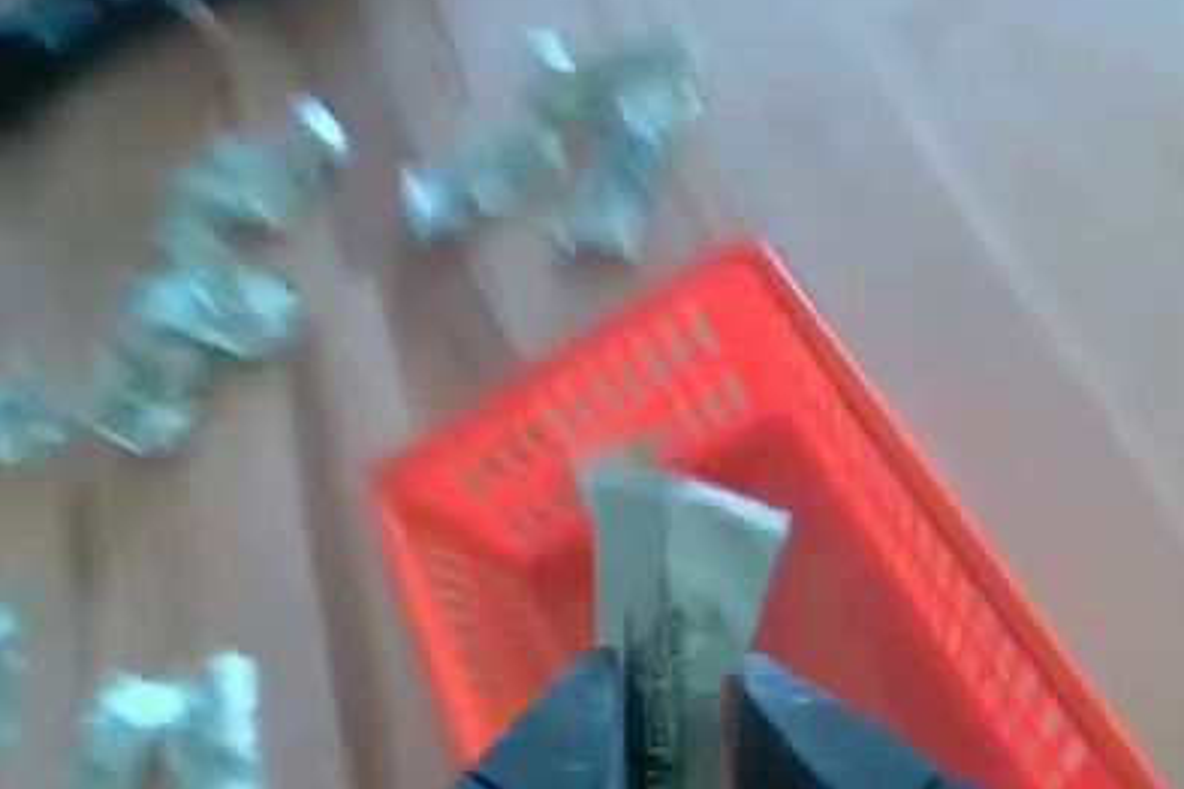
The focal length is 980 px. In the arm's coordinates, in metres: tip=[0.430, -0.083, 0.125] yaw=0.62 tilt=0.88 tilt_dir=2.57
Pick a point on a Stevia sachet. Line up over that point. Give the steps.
Stevia sachet: pixel (673, 645)
Going straight down, the gripper lands at: (685, 686)
Error right in the image: about 0.000 m
Error up in the image: about 0.002 m
Image right, in the arm's axes = (cos(yaw), sin(yaw)) = (cos(0.62), sin(0.62)) = (0.814, 0.581)
Image up, in the arm's axes = (-sin(yaw), cos(yaw)) = (-0.581, 0.814)
Move = error right * image right + error up * image up = 0.000 * (0.814, 0.581) + 0.002 * (-0.581, 0.814) = (-0.001, 0.002) m
Target = tip + move = (0.430, -0.083) + (-0.001, 0.002) = (0.429, -0.081) m
Distance to move = sqrt((-0.001)^2 + 0.002^2) = 0.002 m
Lined up already (within 0.02 m)? 0.002 < 0.02, so yes
